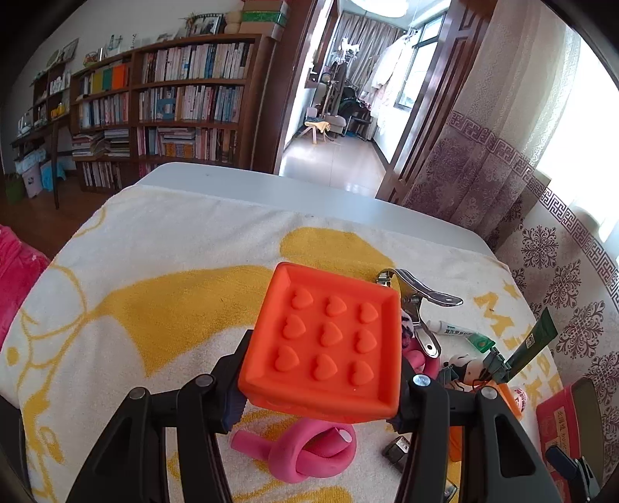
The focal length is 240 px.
**What's the depth to point column 377, row 141?**
roughly 141.7 in

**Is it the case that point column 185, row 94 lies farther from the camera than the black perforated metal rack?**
no black perforated metal rack visible

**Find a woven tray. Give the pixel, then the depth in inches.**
not visible

**Roughly how far is point column 487, row 166 from point column 395, row 213 in the actual scene?**
roughly 11.2 in

**For this image, determine the depth of the orange heart-studded block.**
roughly 3.1 in

